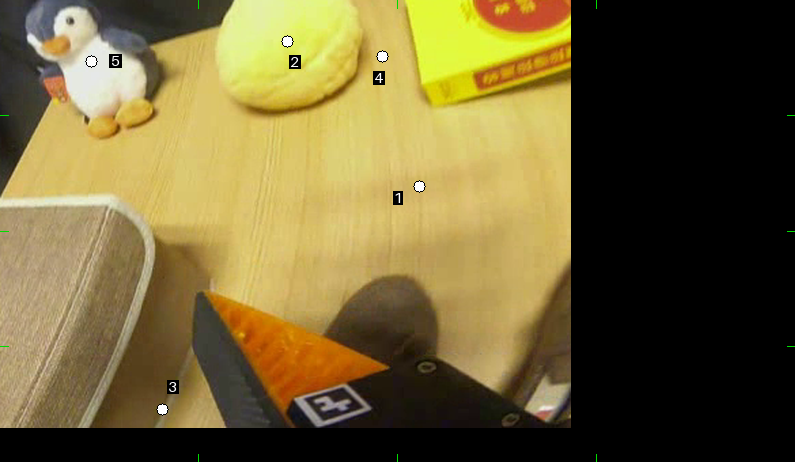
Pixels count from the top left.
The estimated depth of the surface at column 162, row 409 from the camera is thirty-five centimetres.
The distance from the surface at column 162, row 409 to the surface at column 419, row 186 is thirty-one centimetres.
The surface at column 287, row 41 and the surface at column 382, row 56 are fifteen centimetres apart.
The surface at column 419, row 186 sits forty-two centimetres from the camera.
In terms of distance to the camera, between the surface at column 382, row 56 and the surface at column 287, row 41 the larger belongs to the surface at column 382, row 56.
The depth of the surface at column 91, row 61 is fifty centimetres.
